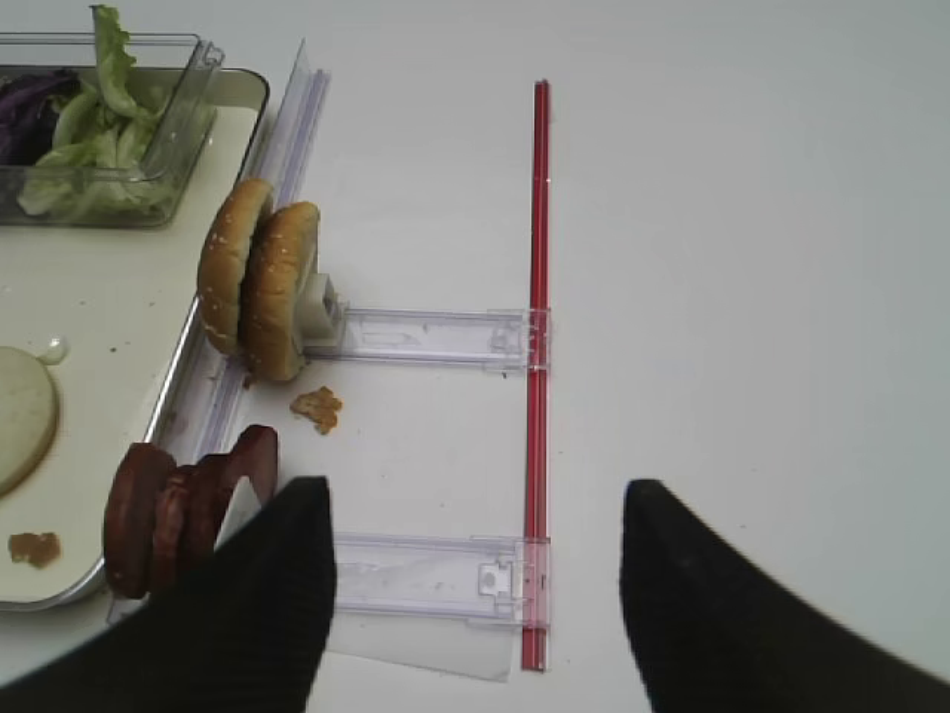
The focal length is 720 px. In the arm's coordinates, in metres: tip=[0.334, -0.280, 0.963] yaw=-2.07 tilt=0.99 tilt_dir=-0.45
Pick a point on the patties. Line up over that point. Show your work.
Patties: at (186, 507)
Where the gripper would land: below the picture
Gap right in the picture ~ -0.125 m
Gap up in the picture ~ 0.068 m
Picture right, in the arm's axes = (cos(yaw), sin(yaw)) = (cos(-2.07), sin(-2.07)) = (-0.479, -0.878)
Picture up, in the arm's axes = (-sin(yaw), cos(yaw)) = (0.878, -0.479)
Move = gap right * picture right + gap up * picture up = -0.125 * (-0.479, -0.878) + 0.068 * (0.878, -0.479) = (0.120, 0.077) m
Target = tip + move = (0.334, -0.280) + (0.120, 0.077) = (0.454, -0.203) m
Length of the move = sqrt(0.120**2 + 0.077**2) = 0.143 m
Lined up to begin with (within 0.02 m)? 0.143 >= 0.02, so no
